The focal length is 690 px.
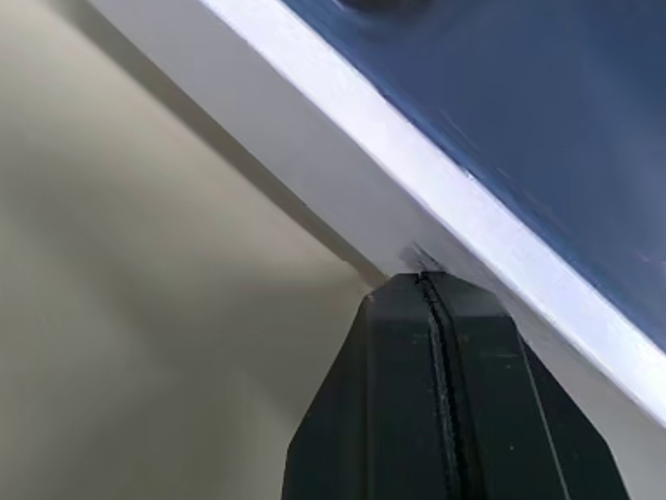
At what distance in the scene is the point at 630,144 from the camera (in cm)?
10.0

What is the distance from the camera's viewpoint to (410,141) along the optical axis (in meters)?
0.089

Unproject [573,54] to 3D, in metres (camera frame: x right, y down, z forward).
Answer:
(0.037, -0.030, 0.103)

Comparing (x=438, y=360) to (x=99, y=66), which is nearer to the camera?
(x=438, y=360)

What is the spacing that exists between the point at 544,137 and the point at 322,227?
1.65 inches

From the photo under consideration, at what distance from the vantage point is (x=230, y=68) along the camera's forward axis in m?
0.095

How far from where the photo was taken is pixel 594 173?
3.77 inches

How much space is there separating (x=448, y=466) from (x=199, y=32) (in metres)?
0.066

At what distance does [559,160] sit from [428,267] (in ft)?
0.079

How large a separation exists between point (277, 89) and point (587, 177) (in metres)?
0.045

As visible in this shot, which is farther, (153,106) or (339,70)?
(153,106)

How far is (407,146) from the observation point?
0.089m

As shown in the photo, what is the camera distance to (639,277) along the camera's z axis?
0.092 m

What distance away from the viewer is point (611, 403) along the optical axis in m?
0.088

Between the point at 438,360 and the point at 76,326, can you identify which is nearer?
the point at 438,360

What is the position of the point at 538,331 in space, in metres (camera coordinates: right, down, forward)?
(0.027, 0.011, 0.088)

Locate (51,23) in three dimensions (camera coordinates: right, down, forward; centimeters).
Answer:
(-5.1, -4.1, 12.3)

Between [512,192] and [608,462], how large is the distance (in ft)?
0.131

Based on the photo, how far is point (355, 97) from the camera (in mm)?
89

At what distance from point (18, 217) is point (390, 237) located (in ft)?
0.189

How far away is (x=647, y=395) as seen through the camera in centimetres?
8.5
